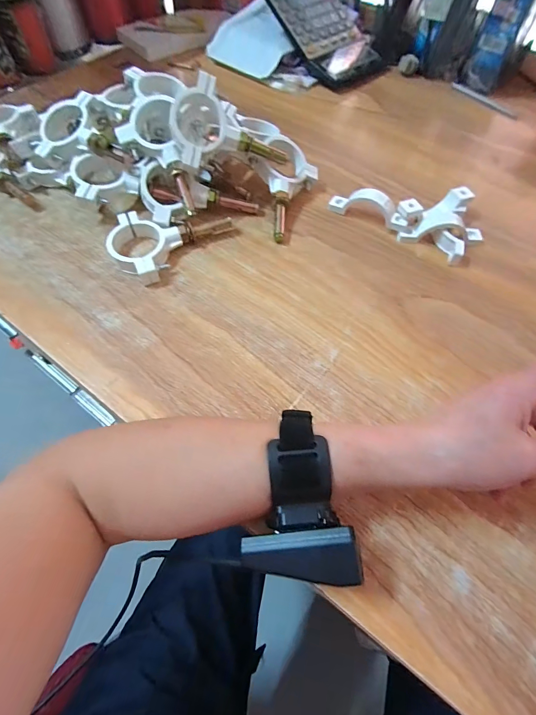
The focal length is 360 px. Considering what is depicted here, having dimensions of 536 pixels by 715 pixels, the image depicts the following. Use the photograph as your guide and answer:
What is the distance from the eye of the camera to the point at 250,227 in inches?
15.61

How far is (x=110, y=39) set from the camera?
633 millimetres

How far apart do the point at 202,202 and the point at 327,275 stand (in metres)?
0.158

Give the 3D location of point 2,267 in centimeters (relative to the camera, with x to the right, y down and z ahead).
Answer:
(-26.3, -9.0, 35.5)

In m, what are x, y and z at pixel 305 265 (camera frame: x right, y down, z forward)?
(0.038, -0.095, 0.368)

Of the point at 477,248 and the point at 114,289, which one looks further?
the point at 477,248

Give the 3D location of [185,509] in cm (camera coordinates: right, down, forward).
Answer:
(-4.7, 8.6, 20.3)

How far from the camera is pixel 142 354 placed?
0.313 m

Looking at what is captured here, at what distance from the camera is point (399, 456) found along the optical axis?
0.669 feet

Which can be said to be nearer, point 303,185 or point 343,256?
point 343,256

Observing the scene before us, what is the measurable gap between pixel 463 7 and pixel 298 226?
1.470 feet

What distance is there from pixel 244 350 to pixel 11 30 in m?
0.627

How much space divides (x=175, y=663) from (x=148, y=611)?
65 mm

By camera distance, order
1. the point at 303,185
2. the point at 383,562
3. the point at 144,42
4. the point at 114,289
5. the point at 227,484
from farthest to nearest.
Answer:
the point at 144,42 > the point at 303,185 > the point at 114,289 > the point at 383,562 > the point at 227,484

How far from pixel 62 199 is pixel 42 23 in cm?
37.5

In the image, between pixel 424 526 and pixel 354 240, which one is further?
pixel 354 240

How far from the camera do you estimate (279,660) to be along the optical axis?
77.9cm

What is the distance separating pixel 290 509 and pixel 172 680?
1.062 ft

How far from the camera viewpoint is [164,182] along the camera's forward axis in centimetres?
43.6

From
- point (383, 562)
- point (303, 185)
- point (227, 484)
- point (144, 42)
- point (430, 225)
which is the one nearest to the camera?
point (227, 484)

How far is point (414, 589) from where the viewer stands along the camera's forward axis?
231 millimetres

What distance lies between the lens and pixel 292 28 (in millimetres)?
547

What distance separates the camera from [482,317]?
34.2 centimetres
